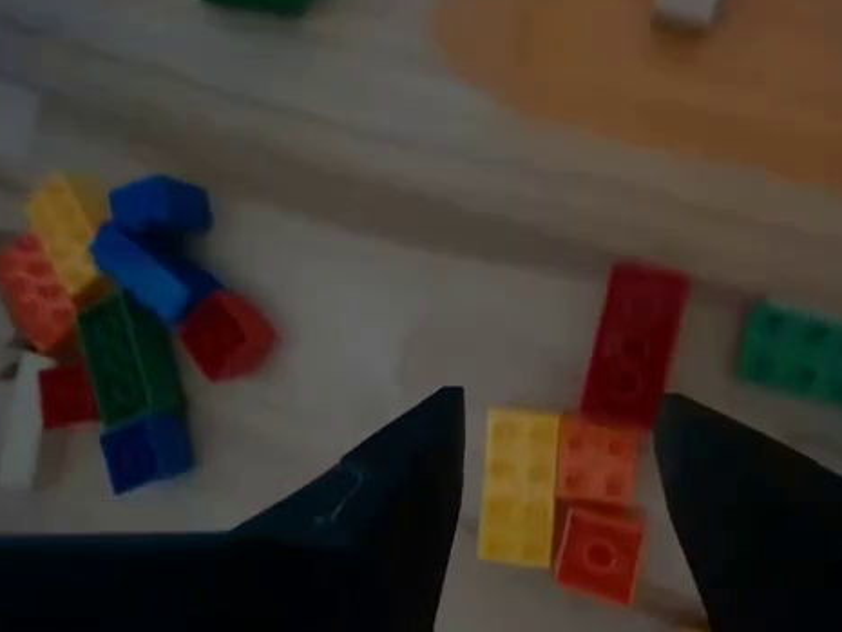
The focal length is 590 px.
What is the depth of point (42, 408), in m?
0.30
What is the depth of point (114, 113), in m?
0.33
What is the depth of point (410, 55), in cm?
29.4
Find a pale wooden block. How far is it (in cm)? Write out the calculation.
Position in the image: (24, 415)
Edge pixels: (15, 487), (36, 354)
Size in pixels = √((36 − 15)² + (487 − 354)²) = 135 px
Physical size ≈ 7.2 cm
Distance = focal length × physical size / size in pixels = 590 × 7.2 / 135 = 31.5 cm
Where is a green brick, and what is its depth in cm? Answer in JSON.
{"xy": [817, 359], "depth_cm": 22.5}
